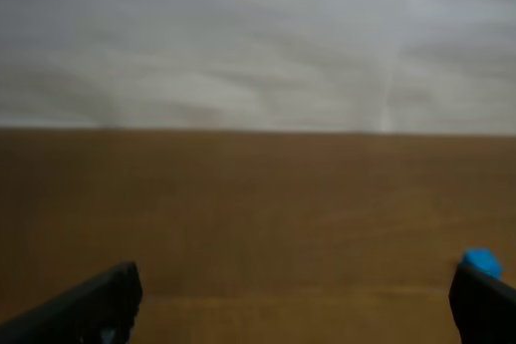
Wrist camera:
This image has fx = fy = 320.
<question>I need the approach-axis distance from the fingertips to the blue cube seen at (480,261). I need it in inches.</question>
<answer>About 7.4 in along the axis.</answer>
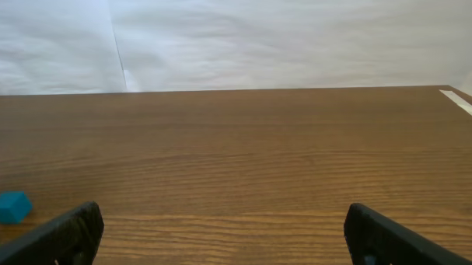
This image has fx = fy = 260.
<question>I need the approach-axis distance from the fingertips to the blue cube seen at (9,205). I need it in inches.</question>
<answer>About 5.8 in along the axis.</answer>
